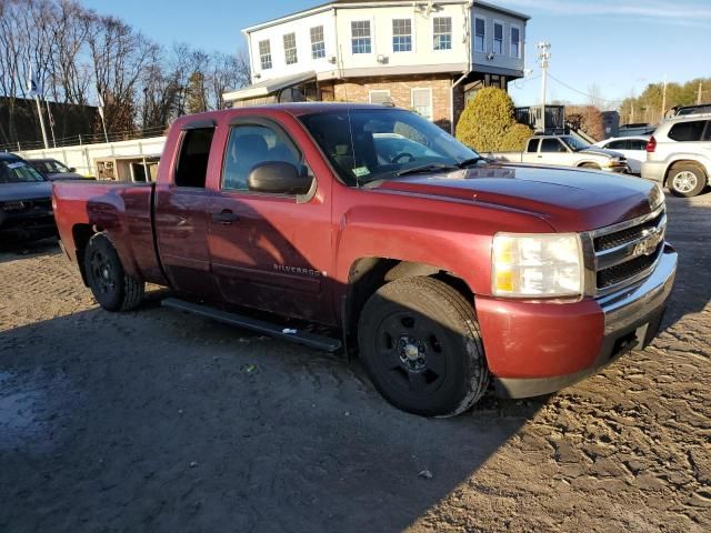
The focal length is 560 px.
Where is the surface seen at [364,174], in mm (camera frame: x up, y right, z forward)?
(597, 62, 3629)

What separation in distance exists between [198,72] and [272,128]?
60835 mm

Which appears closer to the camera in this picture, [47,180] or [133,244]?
[133,244]

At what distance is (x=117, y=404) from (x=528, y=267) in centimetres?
280

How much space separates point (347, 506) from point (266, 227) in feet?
6.45

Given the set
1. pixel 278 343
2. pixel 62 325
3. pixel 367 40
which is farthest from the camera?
pixel 367 40

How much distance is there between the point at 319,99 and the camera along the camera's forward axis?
2809 cm

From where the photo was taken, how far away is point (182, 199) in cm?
446

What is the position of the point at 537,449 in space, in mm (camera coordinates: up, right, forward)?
(-965, 959, 2941)

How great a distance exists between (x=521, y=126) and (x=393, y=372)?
20678 millimetres

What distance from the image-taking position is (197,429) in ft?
11.0

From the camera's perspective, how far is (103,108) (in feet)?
171

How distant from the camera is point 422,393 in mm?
3256

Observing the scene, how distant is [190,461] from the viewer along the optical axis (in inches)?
118

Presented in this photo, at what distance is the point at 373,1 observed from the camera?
26.9 meters

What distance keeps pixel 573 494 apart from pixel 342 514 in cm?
106

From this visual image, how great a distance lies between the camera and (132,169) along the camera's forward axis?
21.1ft

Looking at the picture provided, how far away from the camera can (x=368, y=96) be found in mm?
28391

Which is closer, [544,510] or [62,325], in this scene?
[544,510]

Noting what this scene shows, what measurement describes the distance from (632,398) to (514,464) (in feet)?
3.48

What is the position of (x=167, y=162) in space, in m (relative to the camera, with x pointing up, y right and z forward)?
(0.88, -1.59, 4.71)

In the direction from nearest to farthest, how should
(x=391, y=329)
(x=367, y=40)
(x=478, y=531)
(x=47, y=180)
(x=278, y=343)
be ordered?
(x=478, y=531), (x=391, y=329), (x=278, y=343), (x=47, y=180), (x=367, y=40)

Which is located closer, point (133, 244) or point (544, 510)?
point (544, 510)
